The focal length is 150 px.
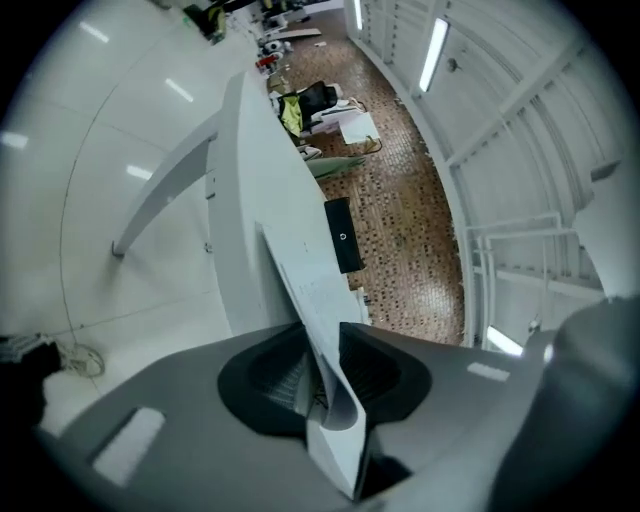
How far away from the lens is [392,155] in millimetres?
1970

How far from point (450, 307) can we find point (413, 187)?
1.93 meters

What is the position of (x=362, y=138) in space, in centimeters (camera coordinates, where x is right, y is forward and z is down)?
(53.8, 166.9, -150.1)

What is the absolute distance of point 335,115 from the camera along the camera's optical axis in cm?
156.4

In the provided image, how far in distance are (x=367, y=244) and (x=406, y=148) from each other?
1684 mm

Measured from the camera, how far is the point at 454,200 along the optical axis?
69.71 inches

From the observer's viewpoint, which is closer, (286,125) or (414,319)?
(286,125)

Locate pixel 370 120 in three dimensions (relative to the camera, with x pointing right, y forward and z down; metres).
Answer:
(0.670, 1.619, -1.813)

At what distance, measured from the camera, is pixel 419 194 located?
1.91 meters

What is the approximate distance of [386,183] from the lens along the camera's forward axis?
79.30 inches

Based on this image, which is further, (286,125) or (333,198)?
(333,198)

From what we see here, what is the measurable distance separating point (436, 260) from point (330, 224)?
2.19 meters

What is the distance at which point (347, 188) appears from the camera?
214.3 centimetres

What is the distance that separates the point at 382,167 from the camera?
2.02 meters

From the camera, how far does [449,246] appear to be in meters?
1.83

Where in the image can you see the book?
(297,276)

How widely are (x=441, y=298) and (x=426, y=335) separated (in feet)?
2.09
